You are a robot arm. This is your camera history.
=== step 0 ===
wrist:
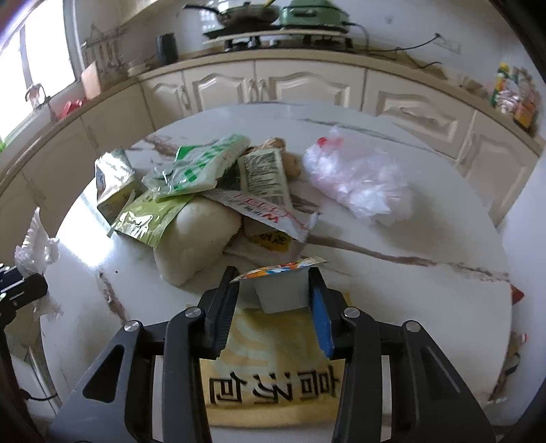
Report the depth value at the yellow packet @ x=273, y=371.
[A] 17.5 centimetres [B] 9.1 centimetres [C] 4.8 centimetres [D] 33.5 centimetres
[B] 9.1 centimetres

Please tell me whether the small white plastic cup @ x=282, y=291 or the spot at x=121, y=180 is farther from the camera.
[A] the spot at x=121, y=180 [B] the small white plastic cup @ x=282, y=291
[A] the spot at x=121, y=180

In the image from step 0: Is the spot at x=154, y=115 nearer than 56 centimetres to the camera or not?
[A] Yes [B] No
[B] No

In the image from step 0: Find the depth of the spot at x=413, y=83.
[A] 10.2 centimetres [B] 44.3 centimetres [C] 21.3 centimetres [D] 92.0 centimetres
[B] 44.3 centimetres

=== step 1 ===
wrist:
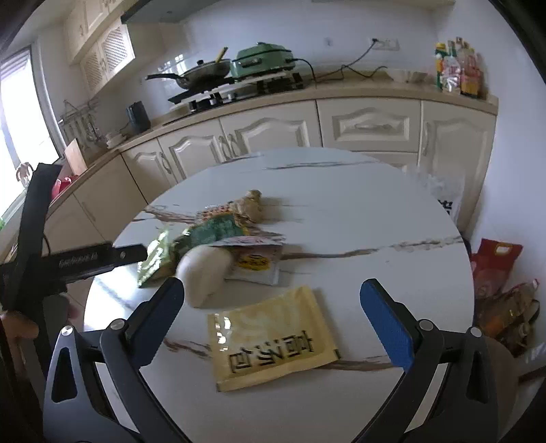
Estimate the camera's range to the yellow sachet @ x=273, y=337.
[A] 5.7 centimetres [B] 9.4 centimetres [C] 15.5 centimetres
[C] 15.5 centimetres

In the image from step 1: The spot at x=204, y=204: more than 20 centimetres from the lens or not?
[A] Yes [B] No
[A] Yes

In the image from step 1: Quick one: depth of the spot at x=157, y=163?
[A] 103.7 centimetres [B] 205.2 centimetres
[A] 103.7 centimetres

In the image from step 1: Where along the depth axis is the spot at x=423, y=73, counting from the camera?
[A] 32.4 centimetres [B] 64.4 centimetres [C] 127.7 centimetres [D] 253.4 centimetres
[B] 64.4 centimetres

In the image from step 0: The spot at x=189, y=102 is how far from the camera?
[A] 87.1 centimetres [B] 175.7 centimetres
[A] 87.1 centimetres

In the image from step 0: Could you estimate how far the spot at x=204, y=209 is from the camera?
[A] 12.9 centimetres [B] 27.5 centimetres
[A] 12.9 centimetres

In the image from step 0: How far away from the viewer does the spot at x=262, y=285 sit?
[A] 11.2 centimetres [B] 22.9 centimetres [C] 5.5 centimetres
[A] 11.2 centimetres

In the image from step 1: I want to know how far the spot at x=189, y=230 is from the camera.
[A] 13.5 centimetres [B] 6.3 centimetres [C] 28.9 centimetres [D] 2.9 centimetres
[C] 28.9 centimetres

